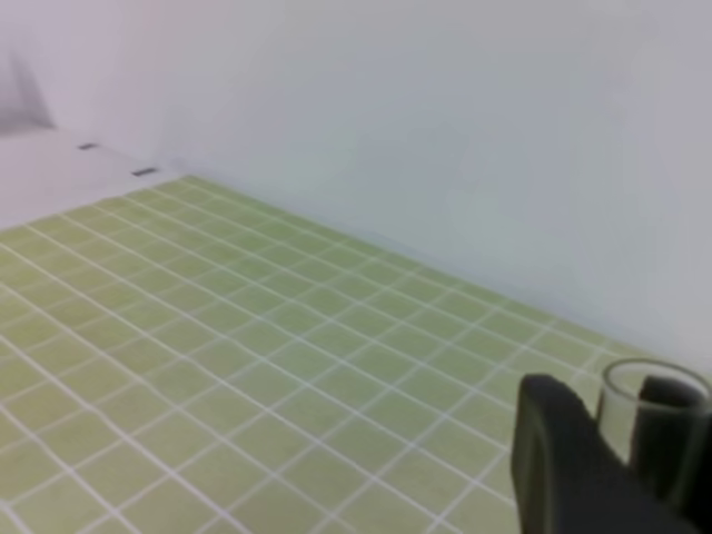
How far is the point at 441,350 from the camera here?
54.5 cm

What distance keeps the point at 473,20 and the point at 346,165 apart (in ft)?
0.654

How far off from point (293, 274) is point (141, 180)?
312 millimetres

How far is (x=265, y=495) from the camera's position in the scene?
0.400 m

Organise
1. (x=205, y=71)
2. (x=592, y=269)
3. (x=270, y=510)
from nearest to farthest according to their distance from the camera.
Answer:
(x=270, y=510) < (x=592, y=269) < (x=205, y=71)

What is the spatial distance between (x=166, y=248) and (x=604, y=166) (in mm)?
413

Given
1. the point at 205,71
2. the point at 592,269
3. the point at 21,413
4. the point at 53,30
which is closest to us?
the point at 21,413

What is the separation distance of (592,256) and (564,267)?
0.090ft

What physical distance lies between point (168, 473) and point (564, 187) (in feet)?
1.234

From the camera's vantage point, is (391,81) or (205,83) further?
(205,83)

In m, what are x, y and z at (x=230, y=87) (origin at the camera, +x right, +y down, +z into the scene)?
(-0.129, -0.225, 0.771)

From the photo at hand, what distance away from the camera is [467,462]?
43.4 cm

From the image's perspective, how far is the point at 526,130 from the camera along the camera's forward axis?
561 mm

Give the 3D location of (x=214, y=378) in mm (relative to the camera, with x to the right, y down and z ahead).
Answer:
(-96, 68, 496)

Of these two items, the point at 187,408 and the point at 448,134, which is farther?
the point at 448,134

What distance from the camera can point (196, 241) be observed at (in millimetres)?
697

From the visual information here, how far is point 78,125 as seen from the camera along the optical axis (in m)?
1.000

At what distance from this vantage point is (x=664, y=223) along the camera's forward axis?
518 mm

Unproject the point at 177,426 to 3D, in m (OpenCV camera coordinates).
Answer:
(-0.110, 0.093, 0.448)

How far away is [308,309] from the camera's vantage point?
0.591 m

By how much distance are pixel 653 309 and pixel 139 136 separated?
0.675 m

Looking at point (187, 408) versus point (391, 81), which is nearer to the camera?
point (187, 408)

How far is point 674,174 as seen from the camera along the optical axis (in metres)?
0.499
